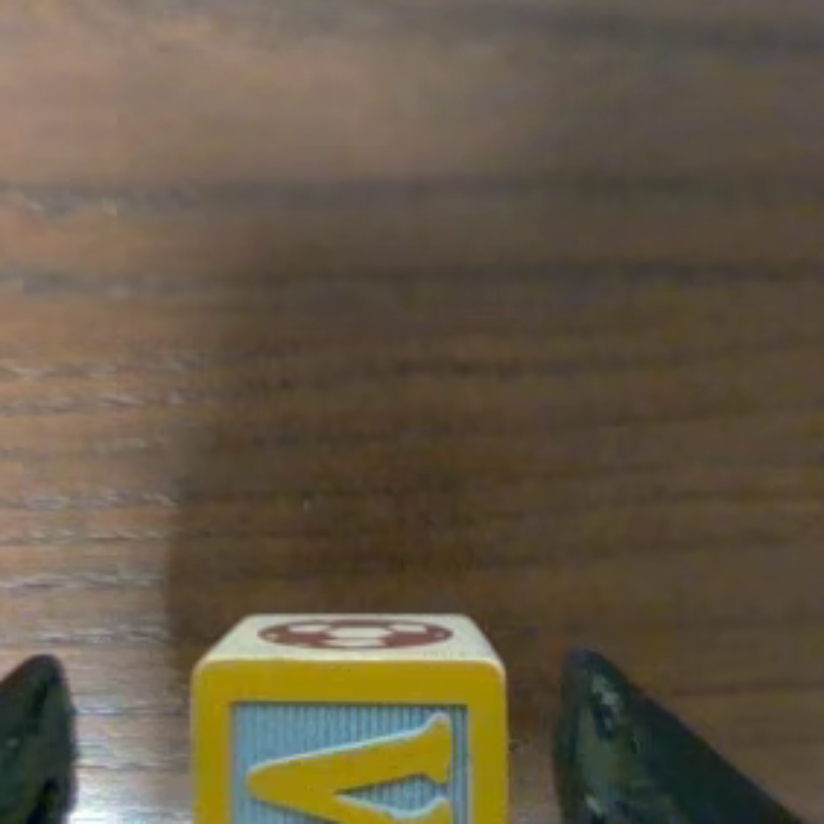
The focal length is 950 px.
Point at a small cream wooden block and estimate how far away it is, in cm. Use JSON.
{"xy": [352, 787], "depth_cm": 8.5}
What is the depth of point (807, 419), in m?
0.119
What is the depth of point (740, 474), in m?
0.119
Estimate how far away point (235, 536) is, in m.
0.123
